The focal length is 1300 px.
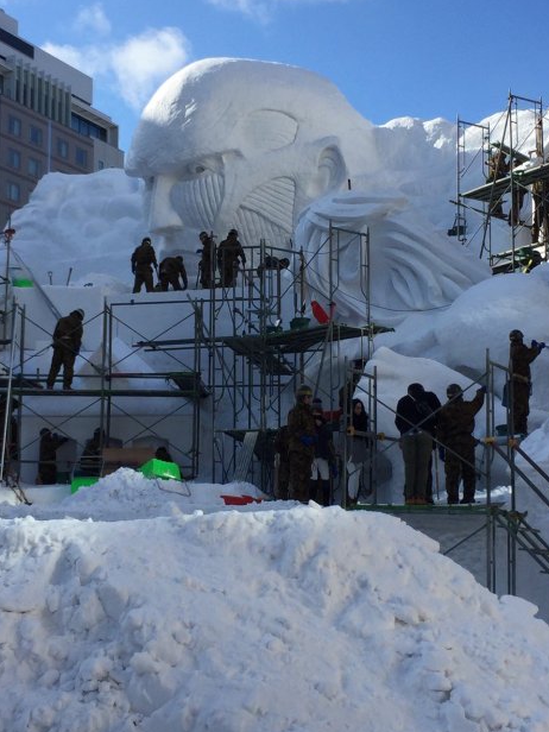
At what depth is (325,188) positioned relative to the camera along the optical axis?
75.2 ft

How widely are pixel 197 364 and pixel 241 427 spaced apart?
1.10m

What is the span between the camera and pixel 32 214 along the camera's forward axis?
2848 cm

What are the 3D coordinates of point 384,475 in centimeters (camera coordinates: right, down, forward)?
(124, 124, 1467)

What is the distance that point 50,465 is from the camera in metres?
16.4

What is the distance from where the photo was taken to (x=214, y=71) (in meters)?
22.9

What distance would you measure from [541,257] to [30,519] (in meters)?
15.1

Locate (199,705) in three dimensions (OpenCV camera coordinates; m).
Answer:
(-0.36, 1.61, 6.16)

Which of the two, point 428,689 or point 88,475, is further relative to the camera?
point 88,475

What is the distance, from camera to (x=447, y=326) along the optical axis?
1736 cm

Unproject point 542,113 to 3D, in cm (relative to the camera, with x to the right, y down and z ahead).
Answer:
(493, -465, 2387)

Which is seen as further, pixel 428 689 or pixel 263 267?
pixel 263 267

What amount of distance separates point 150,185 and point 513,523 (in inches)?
550

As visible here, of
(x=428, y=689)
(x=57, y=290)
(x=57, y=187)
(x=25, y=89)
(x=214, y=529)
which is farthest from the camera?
(x=25, y=89)

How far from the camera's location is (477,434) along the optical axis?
15116mm

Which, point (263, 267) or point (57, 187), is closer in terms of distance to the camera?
point (263, 267)

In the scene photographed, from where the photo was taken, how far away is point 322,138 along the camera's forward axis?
74.9 feet

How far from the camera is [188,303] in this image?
19.1 m

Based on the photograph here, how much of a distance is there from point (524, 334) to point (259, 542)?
967cm

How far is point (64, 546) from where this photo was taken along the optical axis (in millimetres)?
7490

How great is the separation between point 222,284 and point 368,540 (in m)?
11.1

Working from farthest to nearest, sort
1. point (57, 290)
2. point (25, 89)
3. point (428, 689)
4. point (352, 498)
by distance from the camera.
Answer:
point (25, 89)
point (57, 290)
point (352, 498)
point (428, 689)

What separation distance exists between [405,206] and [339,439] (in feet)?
22.3
